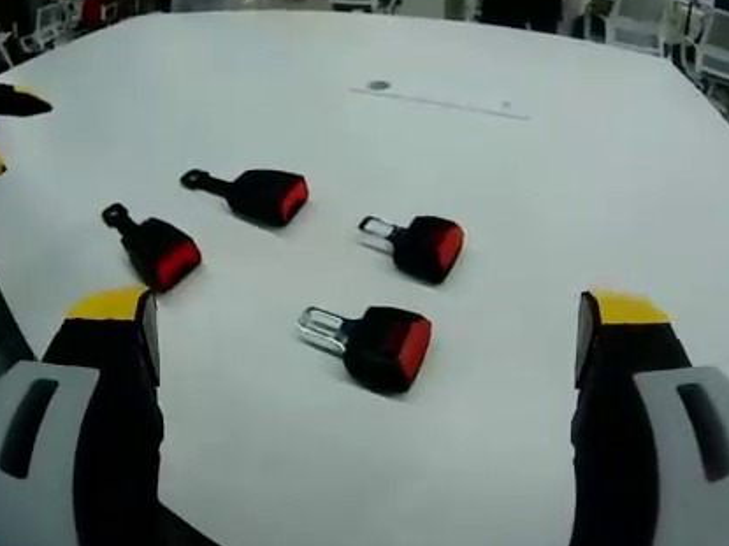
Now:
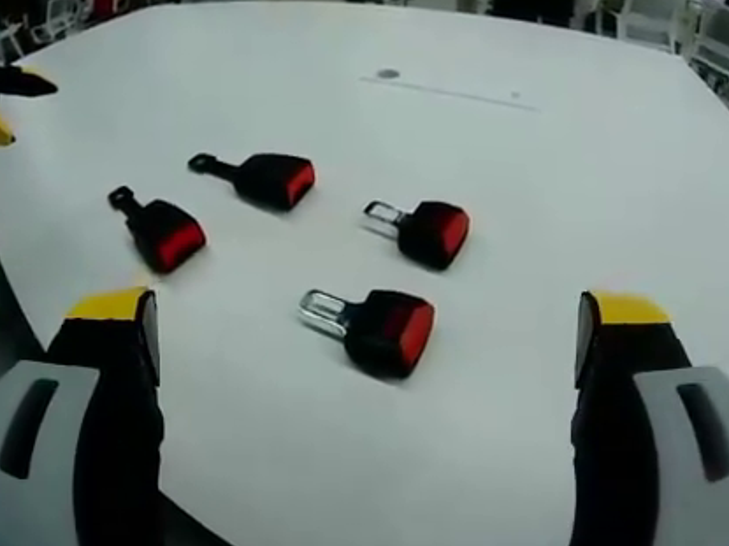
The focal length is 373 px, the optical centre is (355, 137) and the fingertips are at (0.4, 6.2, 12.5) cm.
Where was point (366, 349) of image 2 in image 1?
[365, 364]
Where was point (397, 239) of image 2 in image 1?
[393, 254]
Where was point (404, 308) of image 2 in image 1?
[402, 323]
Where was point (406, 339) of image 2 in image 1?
[405, 354]
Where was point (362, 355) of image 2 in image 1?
[361, 370]
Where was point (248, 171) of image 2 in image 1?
[241, 186]
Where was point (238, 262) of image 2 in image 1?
[234, 280]
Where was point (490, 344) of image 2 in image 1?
[487, 357]
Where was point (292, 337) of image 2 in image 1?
[290, 354]
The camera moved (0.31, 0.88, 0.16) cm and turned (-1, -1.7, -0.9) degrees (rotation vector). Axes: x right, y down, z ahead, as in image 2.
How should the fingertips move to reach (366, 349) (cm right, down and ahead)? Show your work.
In image 1: (365, 364)
Lens distortion: too large to triangulate
Depth ≈ 20.0 cm
Right of the camera ≈ 0.7 cm
Down from the camera ≈ 12.9 cm
From the fingertips = (right, down, depth) - fingertips = (0.7, 12.9, 20.0) - (0.4, 6.2, 12.5) = (0.3, 6.7, 7.5) cm
Between the fingers? no
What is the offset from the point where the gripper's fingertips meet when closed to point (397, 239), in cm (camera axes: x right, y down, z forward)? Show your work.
In image 1: (393, 254)
Lens distortion: small
Corrected for the turn = (393, 254) rotated by (1, 1.7, 0.9) degrees = (402, 248)
Shift in y = 248 - 239 = 9 px, too small to triangulate
Depth ≈ 29.4 cm
Right of the camera ≈ 3.4 cm
Down from the camera ≈ 8.3 cm
From the fingertips = (right, down, depth) - fingertips = (3.4, 8.3, 29.4) - (0.4, 6.2, 12.5) = (3.0, 2.1, 16.9) cm
Between the fingers? no
